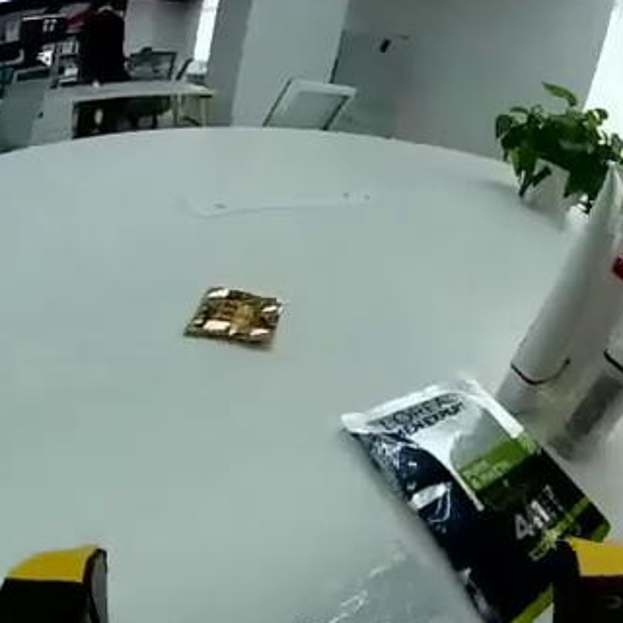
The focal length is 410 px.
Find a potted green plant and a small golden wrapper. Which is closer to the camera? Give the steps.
Potted green plant: at (563, 150), depth ≈ 73.7 cm
Small golden wrapper: at (230, 314), depth ≈ 30.6 cm
Compare the depths: 30.6 < 73.7
Closer to the camera: small golden wrapper
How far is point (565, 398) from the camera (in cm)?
29.3
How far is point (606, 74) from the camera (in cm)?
158.2
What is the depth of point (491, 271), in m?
0.484
